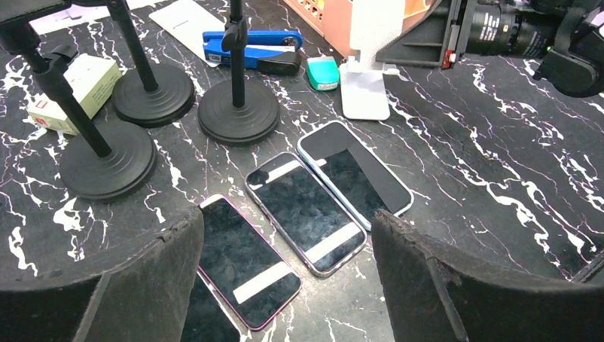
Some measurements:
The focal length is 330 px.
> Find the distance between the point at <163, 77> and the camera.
45.5 cm
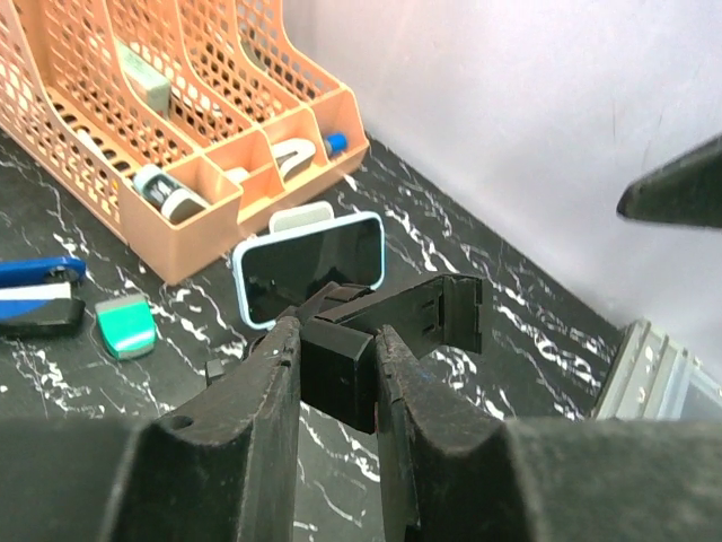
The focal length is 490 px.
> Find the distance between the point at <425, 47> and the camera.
66.1 cm
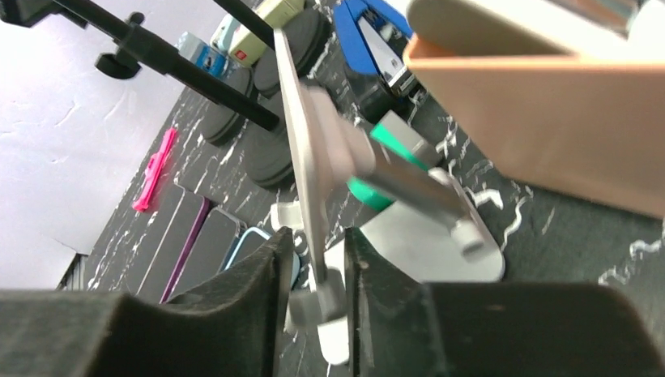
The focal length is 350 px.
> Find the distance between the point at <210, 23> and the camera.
76.5 cm
